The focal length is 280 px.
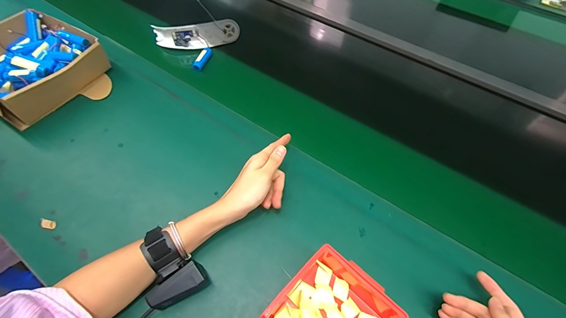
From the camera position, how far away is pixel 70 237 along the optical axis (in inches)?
16.32

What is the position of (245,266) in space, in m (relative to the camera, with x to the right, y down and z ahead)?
(-0.053, 0.153, 0.394)

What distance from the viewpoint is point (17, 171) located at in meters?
0.478

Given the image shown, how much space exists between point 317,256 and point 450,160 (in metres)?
2.537

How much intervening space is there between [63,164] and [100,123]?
9.9 cm

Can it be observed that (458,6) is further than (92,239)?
Yes

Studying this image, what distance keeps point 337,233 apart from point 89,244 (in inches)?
14.49

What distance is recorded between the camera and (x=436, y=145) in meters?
2.604

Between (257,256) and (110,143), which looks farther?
(110,143)

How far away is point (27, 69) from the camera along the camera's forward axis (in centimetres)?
55.3

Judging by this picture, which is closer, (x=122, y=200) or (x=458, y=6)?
(x=122, y=200)

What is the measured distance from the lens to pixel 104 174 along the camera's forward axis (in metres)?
0.469

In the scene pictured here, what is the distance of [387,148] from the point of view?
0.808 m

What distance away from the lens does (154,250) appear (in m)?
0.343

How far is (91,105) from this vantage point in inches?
22.68

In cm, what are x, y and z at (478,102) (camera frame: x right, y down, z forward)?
(153.1, -44.5, 218.4)

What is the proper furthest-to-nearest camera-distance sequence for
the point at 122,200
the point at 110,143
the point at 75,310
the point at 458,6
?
1. the point at 458,6
2. the point at 110,143
3. the point at 122,200
4. the point at 75,310

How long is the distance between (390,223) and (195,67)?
49.8 centimetres

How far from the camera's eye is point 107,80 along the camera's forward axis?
0.599 metres

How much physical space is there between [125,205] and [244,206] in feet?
0.679

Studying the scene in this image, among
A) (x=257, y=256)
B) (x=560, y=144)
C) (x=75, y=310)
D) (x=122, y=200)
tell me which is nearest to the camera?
(x=75, y=310)

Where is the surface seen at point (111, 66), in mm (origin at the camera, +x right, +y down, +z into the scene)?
(-390, -210, 632)

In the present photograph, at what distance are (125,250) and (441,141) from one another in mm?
2745
